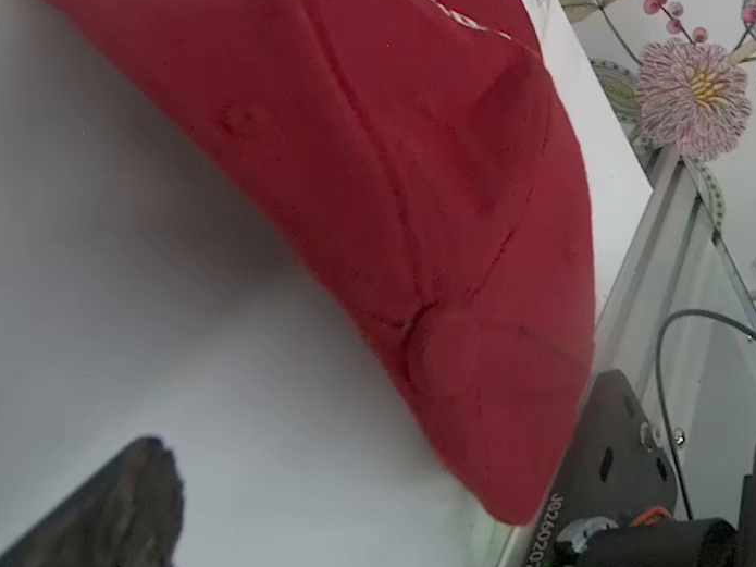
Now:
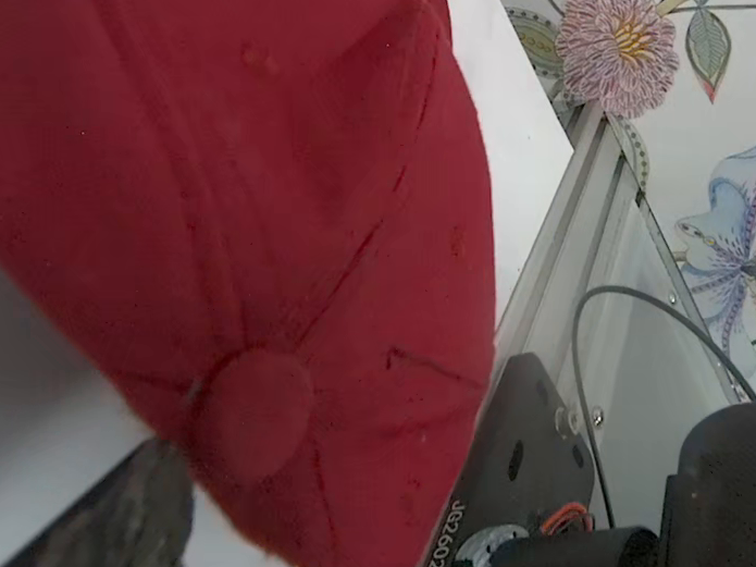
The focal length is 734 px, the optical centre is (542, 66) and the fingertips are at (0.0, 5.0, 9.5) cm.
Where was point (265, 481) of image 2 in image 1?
[449, 399]
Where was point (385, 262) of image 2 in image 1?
[520, 254]
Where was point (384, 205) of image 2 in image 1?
[520, 211]
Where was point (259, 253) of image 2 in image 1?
[443, 238]
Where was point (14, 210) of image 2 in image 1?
[293, 201]
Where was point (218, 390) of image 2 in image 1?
[420, 329]
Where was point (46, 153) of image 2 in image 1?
[305, 165]
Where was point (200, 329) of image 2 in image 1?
[409, 287]
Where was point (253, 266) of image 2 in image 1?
[440, 247]
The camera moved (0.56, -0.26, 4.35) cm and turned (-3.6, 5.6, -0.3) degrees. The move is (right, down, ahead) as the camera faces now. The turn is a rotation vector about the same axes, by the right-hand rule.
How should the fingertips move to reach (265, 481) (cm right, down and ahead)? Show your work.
In image 1: (449, 399)
Lens distortion: small
Without the rotation = (449, 399) rotated by (3.6, -5.6, 0.3) degrees = (377, 349)
Disparity in y = 349 - 481 = -132 px
Pixels from centre = 349 - 66 = 283 px
Depth = (focal length * move down - pixels from centre * move ahead) / disparity = (734 * (-0.26) - 283 * 4.35) / (-132) = (-190.84 - 1231.05) / (-132) = -1421.89 / (-132) = 10.8 cm
Right of the camera: about -4.1 cm
Down from the camera: about 5.7 cm
From the fingertips = (right, down, depth) - fingertips = (-4.1, 5.7, 10.8) - (0.0, 5.0, 9.5) = (-4.1, 0.7, 1.3) cm
Between the fingers? maybe
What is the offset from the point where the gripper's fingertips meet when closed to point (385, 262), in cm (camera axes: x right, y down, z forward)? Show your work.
In image 1: (520, 254)
Lens distortion: small
Without the rotation = (520, 254) rotated by (3.6, -5.6, 0.3) degrees = (448, 206)
Disparity in x = 448 - 385 = 63 px
Pixels from centre = 448 - 542 = -94 px
Depth = (focal length * move right - pixels from centre * move ahead) / disparity = (734 * 0.56 - (-94) * 4.35) / 63 = (411.04 - (-408.9)) / 63 = 819.94 / 63 = 13.0 cm
Right of the camera: about -2.8 cm
Down from the camera: about 3.3 cm
From the fingertips = (right, down, depth) - fingertips = (-2.8, 3.3, 13.0) - (0.0, 5.0, 9.5) = (-2.8, -1.7, 3.5) cm
Between the fingers? no
